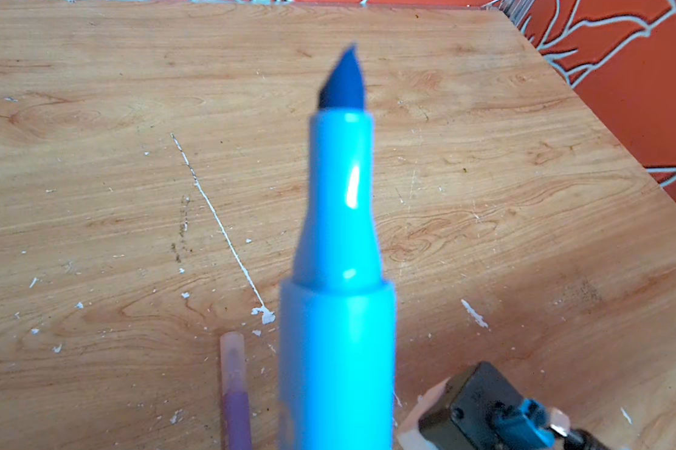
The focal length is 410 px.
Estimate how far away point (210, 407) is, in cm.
25.2
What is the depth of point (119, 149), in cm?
33.4
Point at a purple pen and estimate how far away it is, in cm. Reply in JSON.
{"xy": [235, 399], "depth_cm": 24.8}
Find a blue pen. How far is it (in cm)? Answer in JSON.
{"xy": [320, 300], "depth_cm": 5.1}
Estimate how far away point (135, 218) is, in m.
0.305
